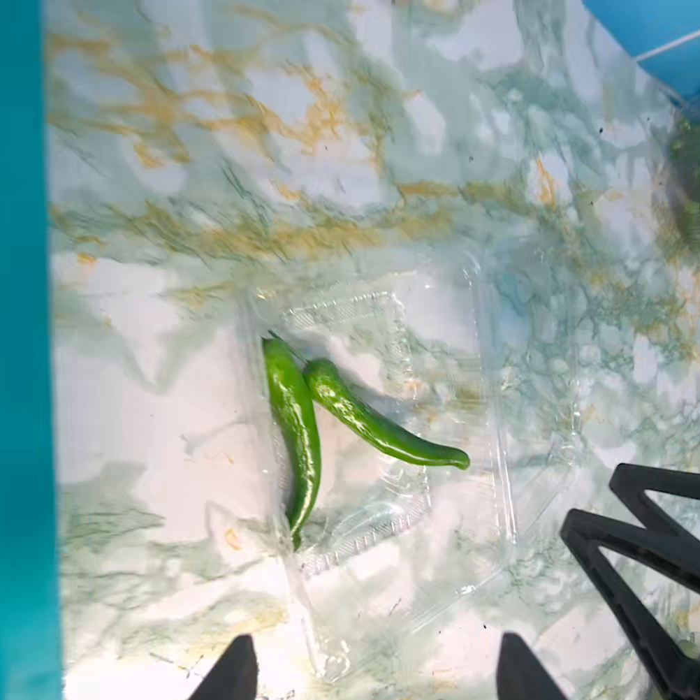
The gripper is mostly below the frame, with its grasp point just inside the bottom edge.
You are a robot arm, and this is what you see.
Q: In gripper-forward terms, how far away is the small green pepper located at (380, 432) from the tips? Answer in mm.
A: The small green pepper located at (380, 432) is 169 mm ahead.
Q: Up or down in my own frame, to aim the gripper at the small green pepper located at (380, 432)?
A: In the tool frame, pointing straight at the small green pepper located at (380, 432) requires the gripper to move down.
